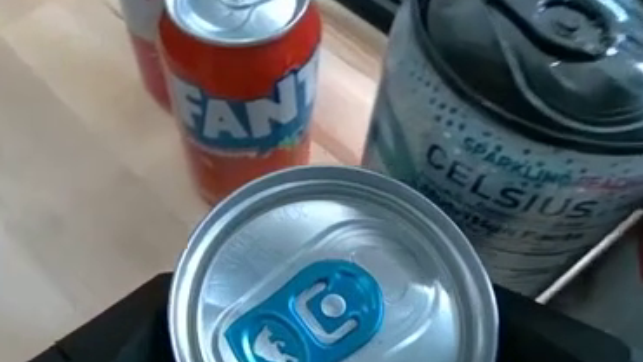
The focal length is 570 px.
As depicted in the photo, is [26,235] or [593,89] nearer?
[593,89]

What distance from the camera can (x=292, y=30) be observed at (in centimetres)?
20.9

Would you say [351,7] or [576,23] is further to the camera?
[351,7]

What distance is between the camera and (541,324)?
0.276ft

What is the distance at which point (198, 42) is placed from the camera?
20.2 centimetres

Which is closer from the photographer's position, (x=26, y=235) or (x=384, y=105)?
(x=384, y=105)

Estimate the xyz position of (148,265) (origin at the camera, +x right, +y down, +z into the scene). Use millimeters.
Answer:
(-88, 43, 279)

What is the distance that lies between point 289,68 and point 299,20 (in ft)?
0.060

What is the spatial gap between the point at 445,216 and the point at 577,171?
0.071 feet

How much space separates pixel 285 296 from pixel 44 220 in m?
0.242

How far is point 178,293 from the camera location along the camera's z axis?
9.1 centimetres

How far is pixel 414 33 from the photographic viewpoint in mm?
95

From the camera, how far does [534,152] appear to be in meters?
0.087

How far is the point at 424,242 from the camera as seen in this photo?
98mm

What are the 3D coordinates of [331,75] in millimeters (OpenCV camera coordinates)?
(5, -66, 356)

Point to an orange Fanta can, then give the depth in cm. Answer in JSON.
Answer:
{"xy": [240, 58], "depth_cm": 20.4}

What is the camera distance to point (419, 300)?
0.305ft

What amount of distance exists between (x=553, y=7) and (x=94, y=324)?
0.091 meters
